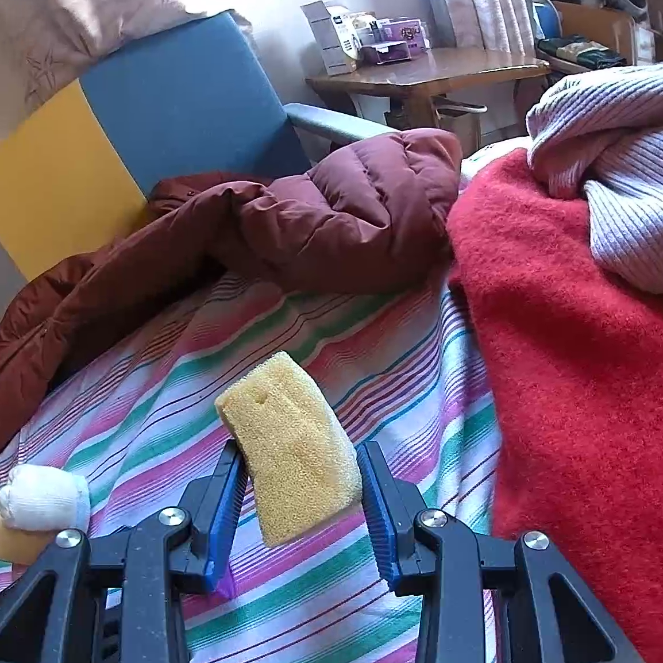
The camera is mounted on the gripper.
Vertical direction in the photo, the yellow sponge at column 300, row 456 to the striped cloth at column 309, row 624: down.
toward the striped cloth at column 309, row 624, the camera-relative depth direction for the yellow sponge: farther
